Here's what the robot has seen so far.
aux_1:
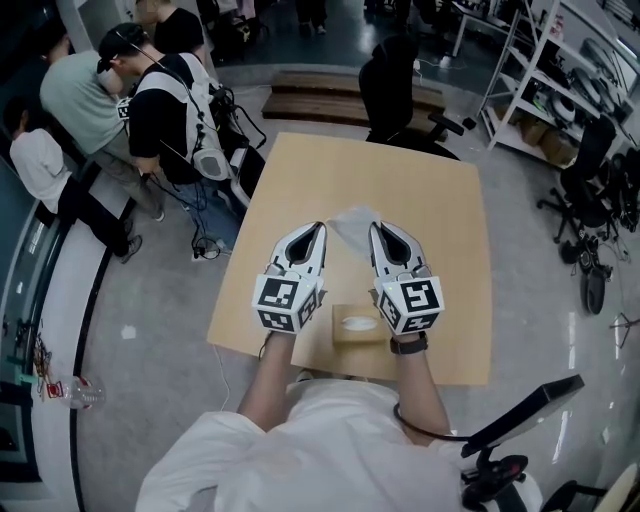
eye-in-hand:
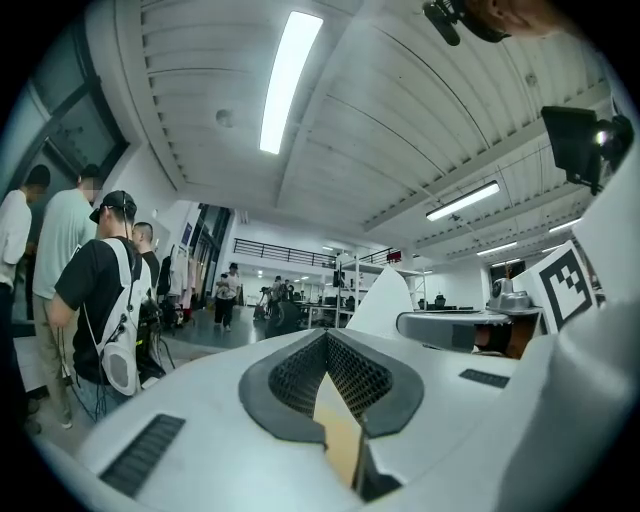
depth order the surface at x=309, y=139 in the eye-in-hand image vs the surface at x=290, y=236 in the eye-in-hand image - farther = the surface at x=290, y=236 in the eye-in-hand image
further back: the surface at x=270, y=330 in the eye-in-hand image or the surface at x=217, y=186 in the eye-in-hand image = the surface at x=217, y=186 in the eye-in-hand image
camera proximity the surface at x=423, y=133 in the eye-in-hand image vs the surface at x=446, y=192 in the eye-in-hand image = the surface at x=423, y=133 in the eye-in-hand image
